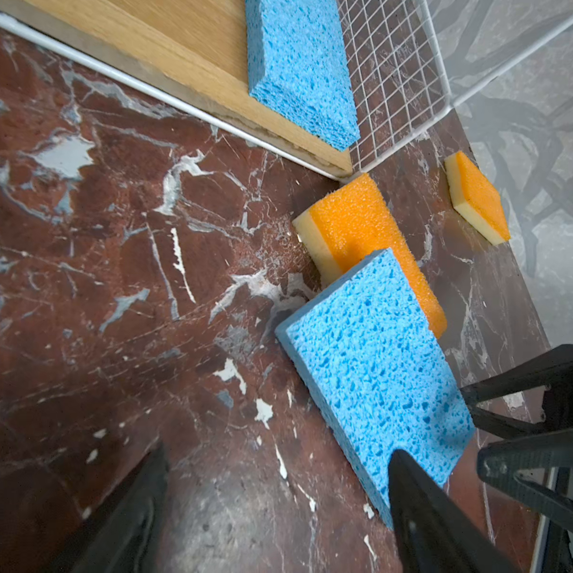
Up or down, and how much, to bring the fingers in line with the yellow sponge at (474, 197) in the wrist camera picture? Answer: up: 0.005 m
What direction, left or right, puts the gripper in line with the blue sponge at (360, 343)? Answer: right
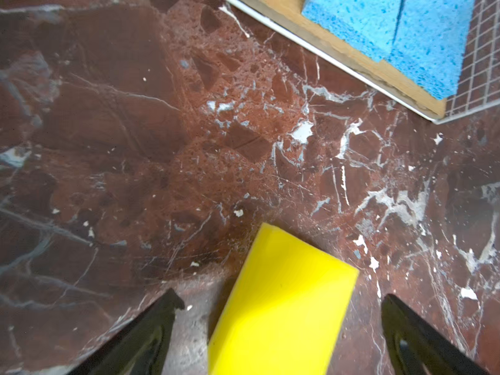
Up or down, and how much, to bring the fingers in line with the yellow sponge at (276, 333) in the wrist camera picture? Answer: down: 0.038 m
